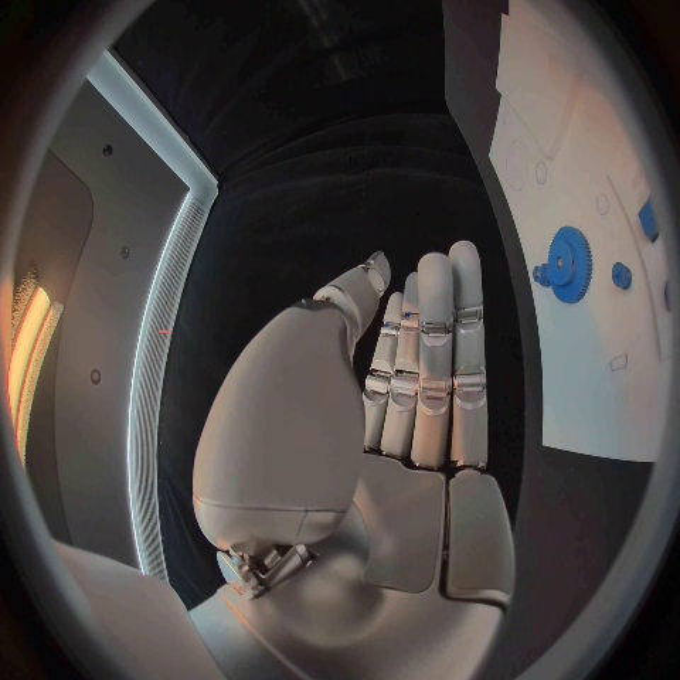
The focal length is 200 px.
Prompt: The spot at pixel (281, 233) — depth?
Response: Approximately 0.807m

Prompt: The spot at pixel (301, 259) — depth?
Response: Approximately 0.721m

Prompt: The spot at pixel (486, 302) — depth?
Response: Approximately 0.456m

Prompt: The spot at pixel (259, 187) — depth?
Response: Approximately 1.010m

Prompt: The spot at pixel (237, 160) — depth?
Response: Approximately 1.214m

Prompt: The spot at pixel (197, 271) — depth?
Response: Approximately 1.093m

